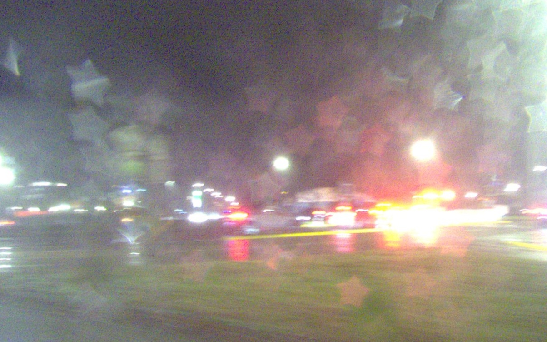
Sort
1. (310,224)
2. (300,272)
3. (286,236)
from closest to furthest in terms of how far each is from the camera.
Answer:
(300,272), (286,236), (310,224)

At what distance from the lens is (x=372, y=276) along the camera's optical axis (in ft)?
26.1

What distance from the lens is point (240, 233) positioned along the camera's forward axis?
2080 centimetres

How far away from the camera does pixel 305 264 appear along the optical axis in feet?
33.2

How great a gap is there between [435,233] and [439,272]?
20.5 metres

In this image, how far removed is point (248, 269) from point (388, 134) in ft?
22.1

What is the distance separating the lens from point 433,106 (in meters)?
13.2

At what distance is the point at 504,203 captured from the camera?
3820 cm

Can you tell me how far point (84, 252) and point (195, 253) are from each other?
4.03m

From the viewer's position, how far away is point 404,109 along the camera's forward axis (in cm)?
1352

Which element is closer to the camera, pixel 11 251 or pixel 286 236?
pixel 11 251

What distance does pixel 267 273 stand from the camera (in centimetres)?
871

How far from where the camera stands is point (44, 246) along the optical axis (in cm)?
1932

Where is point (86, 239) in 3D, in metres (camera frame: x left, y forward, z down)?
(9.15, 22.58, 3.31)

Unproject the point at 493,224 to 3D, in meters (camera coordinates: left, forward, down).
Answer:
(-18.53, 36.93, 4.37)

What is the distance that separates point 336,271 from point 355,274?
0.47 m

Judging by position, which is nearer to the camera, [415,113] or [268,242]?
[415,113]

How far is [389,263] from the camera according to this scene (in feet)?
31.3

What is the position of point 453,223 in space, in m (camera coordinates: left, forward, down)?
(-13.89, 34.12, 3.97)

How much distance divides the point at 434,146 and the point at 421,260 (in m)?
4.54

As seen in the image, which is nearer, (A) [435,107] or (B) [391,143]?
(A) [435,107]

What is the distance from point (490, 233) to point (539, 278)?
31.6 meters

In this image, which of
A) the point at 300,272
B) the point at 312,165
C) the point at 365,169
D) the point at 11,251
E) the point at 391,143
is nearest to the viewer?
the point at 300,272
